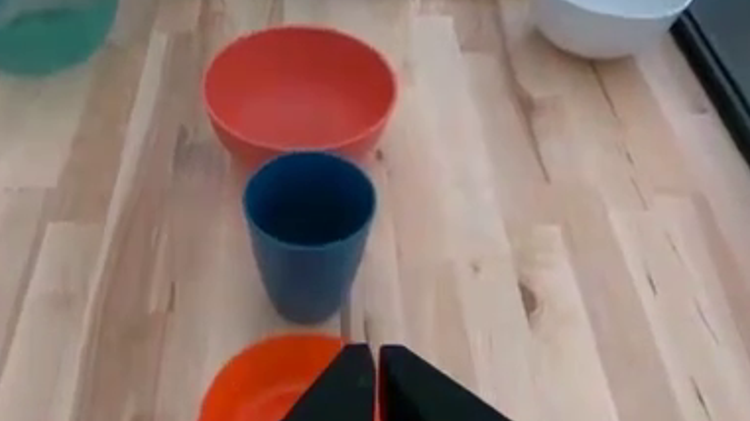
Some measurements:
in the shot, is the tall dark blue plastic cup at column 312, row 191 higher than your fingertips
yes
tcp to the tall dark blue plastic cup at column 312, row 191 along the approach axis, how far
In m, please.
0.31
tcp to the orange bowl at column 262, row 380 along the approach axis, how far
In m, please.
0.25
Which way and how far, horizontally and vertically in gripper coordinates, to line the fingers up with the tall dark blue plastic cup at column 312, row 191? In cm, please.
left: 1 and down: 5
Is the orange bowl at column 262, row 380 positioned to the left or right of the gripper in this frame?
left
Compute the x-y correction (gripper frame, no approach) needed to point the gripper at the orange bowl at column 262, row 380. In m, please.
left: 0.04 and down: 0.15
